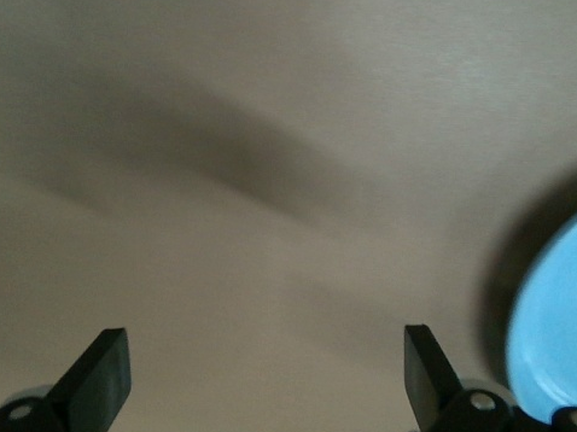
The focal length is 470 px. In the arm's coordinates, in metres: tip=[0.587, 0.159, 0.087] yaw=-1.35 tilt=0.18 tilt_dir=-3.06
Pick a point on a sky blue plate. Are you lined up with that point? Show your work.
Sky blue plate: pixel (566, 354)
Spot straight below the gripper: (280, 225)
Gap right in the image: about 0.162 m
Gap up in the image: about -0.079 m
Image right, in the arm's axes = (cos(yaw), sin(yaw)) = (cos(-1.35), sin(-1.35)) = (0.219, -0.976)
Image up, in the arm's axes = (-sin(yaw), cos(yaw)) = (0.976, 0.219)
Move = gap right * image right + gap up * image up = 0.162 * (0.219, -0.976) + (-0.079) * (0.976, 0.219) = (-0.042, -0.175) m
New position = tip + move = (0.587, 0.159) + (-0.042, -0.175) = (0.545, -0.016) m
Length of the move = sqrt((-0.042)^2 + (-0.175)^2) = 0.180 m
Lined up (within 0.02 m)? 0.180 >= 0.02, so no
